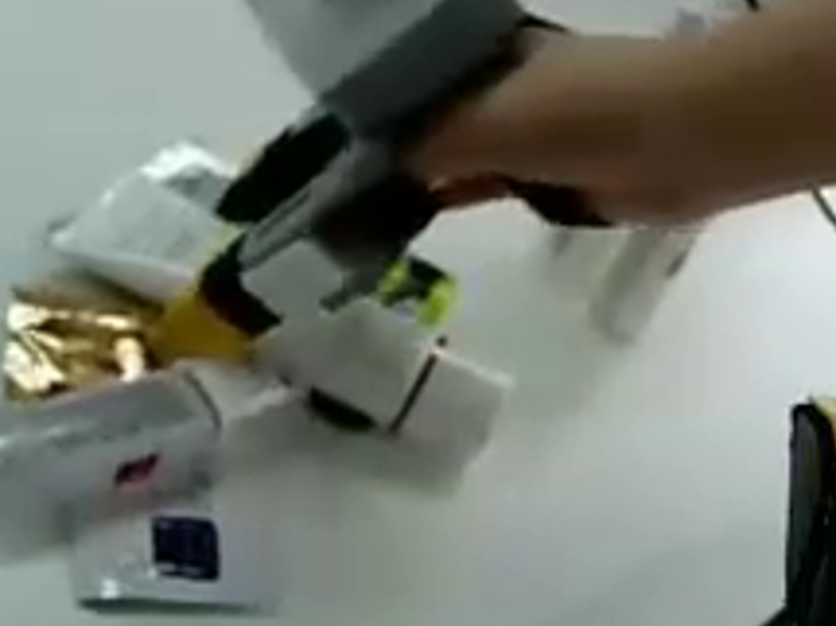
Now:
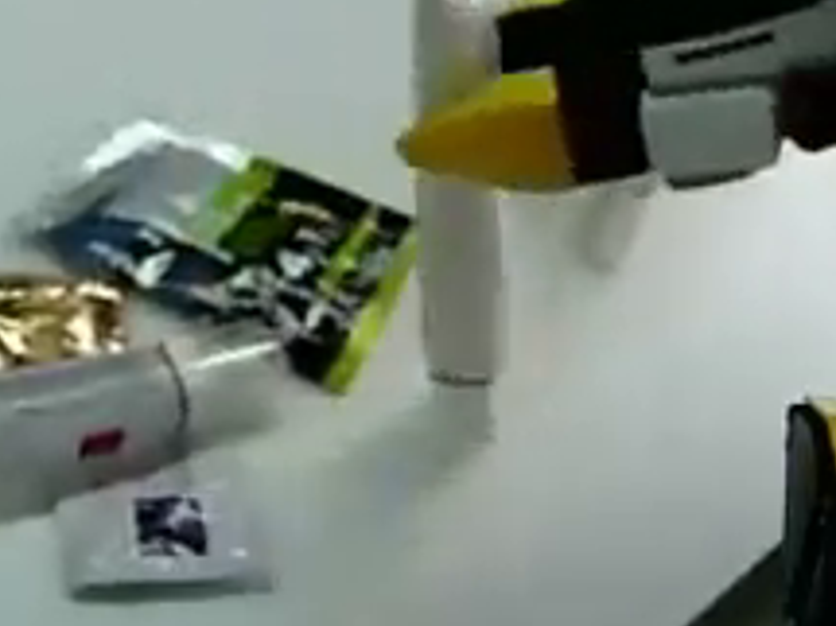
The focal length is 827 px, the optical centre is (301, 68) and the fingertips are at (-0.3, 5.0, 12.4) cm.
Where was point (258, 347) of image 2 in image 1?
[287, 387]
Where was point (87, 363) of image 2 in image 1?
[121, 390]
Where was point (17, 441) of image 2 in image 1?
[51, 468]
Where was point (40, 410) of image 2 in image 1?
[74, 437]
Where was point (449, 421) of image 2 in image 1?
[464, 475]
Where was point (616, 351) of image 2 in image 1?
[630, 422]
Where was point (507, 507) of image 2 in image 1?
[514, 556]
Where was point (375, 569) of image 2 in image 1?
[381, 603]
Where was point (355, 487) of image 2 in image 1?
[369, 525]
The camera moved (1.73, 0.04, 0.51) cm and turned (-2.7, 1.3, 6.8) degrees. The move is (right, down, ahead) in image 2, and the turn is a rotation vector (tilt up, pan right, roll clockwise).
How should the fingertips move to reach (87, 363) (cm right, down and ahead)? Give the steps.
Same point in image 1: (121, 390)
Lens distortion: too large to triangulate
Depth ≈ 24.7 cm
Right of the camera ≈ -6.9 cm
Down from the camera ≈ 9.5 cm
Offset = (right, down, depth) − fingertips = (-6.9, 9.5, 24.7) − (-0.3, 5.0, 12.4) = (-6.6, 4.5, 12.3) cm
Between the fingers? no
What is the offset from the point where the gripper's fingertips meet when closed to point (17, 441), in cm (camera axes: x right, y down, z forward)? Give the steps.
Same point in image 1: (51, 468)
Lens distortion: too large to triangulate
Depth ≈ 21.5 cm
Right of the camera ≈ -8.4 cm
Down from the camera ≈ 11.0 cm
Offset = (right, down, depth) − fingertips = (-8.4, 11.0, 21.5) − (-0.3, 5.0, 12.4) = (-8.1, 6.0, 9.1) cm
Between the fingers? no
